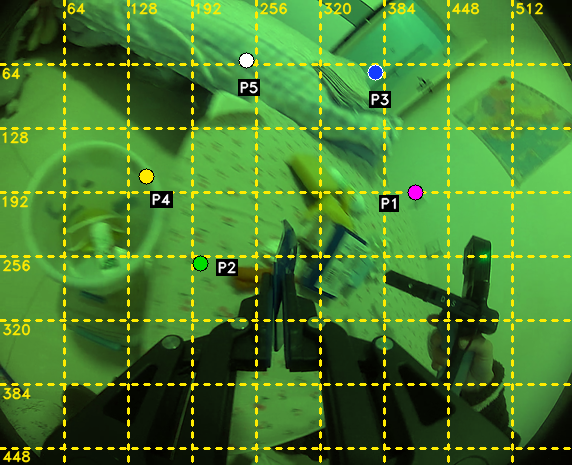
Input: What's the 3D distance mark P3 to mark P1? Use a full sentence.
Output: The segment joining mark P3 and mark P1 has a length of 320.2 cm.
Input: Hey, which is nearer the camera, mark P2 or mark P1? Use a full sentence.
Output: Weighing mark P2 against mark P1 for camera distance, the nearer is mark P2.
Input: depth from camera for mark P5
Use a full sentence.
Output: The camera's distance to mark P5 comes out to 44.8 cm.
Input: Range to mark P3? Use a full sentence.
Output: Looking through the camera, mark P3 is about 298.7 cm away.
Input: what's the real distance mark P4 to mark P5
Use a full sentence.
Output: Mark P4 and mark P5 sit about 42.9 cm from each other.
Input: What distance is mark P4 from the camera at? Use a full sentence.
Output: Along the camera's viewing axis, mark P4 is 23.8 cm out.
